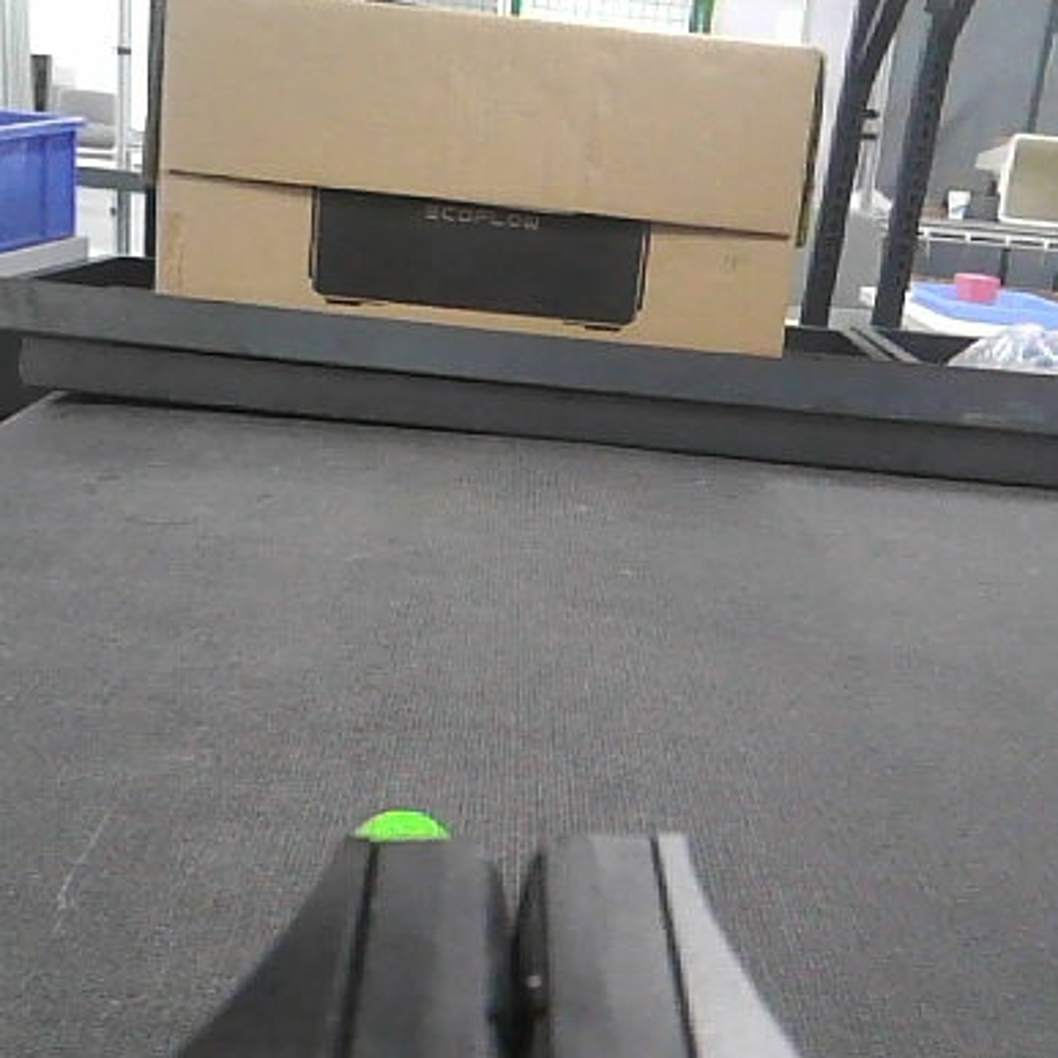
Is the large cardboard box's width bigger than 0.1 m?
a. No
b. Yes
b
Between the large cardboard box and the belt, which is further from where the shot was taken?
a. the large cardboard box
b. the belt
a
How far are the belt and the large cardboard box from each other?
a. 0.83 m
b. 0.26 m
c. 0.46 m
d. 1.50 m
c
